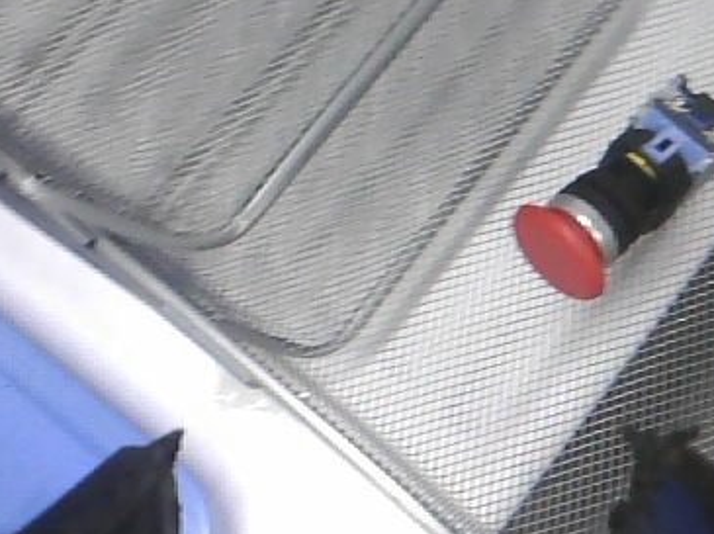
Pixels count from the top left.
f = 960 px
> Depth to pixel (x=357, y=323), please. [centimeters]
39.5
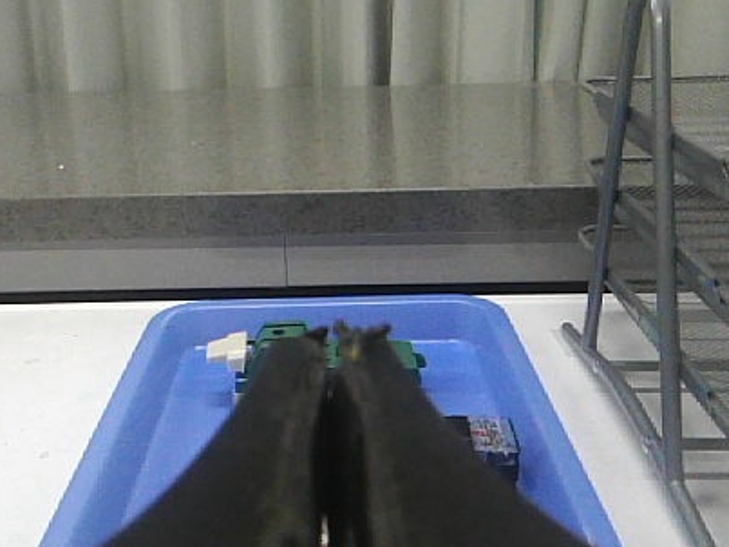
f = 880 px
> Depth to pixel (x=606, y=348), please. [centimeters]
66.1
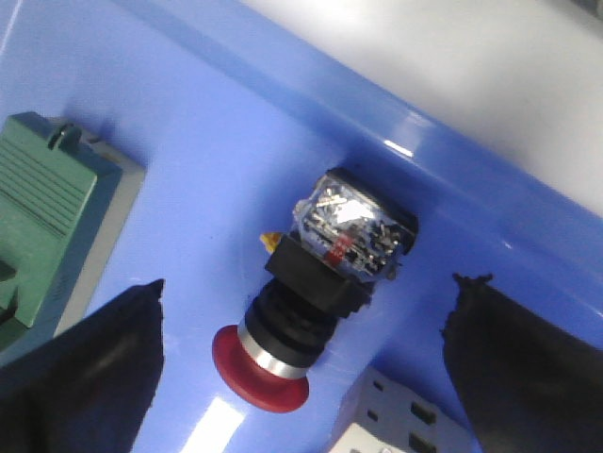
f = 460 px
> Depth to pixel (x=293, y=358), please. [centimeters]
15.0
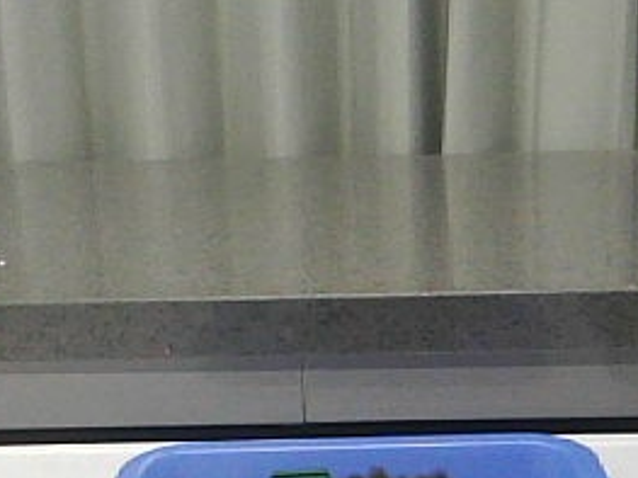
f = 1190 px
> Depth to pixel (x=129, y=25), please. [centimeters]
129.9
